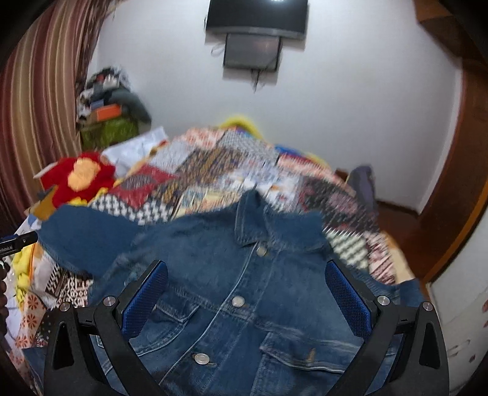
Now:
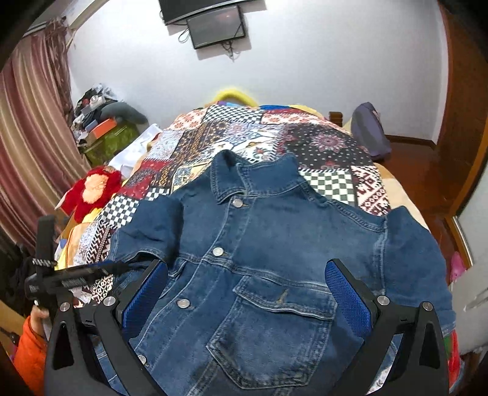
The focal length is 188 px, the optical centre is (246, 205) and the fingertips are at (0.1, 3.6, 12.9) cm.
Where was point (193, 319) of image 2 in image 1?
[220, 379]
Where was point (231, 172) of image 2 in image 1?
[257, 215]
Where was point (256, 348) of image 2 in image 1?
out of view
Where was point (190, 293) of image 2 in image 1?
[207, 347]
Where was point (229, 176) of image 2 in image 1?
[255, 219]
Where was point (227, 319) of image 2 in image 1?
[259, 379]
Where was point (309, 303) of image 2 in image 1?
[333, 360]
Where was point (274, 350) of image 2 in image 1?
out of view
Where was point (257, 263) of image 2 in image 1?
[281, 319]
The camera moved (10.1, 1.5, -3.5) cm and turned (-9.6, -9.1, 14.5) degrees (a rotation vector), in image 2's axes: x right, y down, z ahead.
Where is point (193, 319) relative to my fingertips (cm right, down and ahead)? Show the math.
Match in image 1: (220, 379)
Lens distortion: too large to triangulate
Depth: about 18.9 cm
Right of the camera: about -6.3 cm
Down from the camera: about 13.7 cm
From the fingertips = (right, down, depth) - fingertips = (-6.3, 13.7, 18.9) - (0.1, 3.6, 12.9) = (-6.4, 10.1, 6.0) cm
Between the fingers? no
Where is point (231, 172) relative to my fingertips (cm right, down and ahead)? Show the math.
Match in image 1: (257, 215)
Lens distortion: small
With the camera's turn undone = (257, 215) rotated by (9.6, 9.1, -14.5) degrees = (286, 177)
Shift in x = 286 - 231 = 55 px
Pixels from centre = 286 - 246 = 40 px
Depth = (focal length * move right - pixels from centre * move ahead) / shift = (188 * 10.1 - 40 * (-3.5)) / 55 = (1898.8 - (-140)) / 55 = 2038.8 / 55 = 37.1 cm
Right of the camera = (x - centre x) * depth / focal length = (231 - 246) * 37.1 / 188 = -3.0 cm
Down from the camera = (y - centre y) * depth / focal length = (172 - 205) * 37.1 / 188 = -6.5 cm
From the fingertips = (right, down, depth) - fingertips = (-3.0, -6.5, 37.1) - (0.1, 3.6, 12.9) = (-3.1, -10.1, 24.2) cm
Between the fingers? no
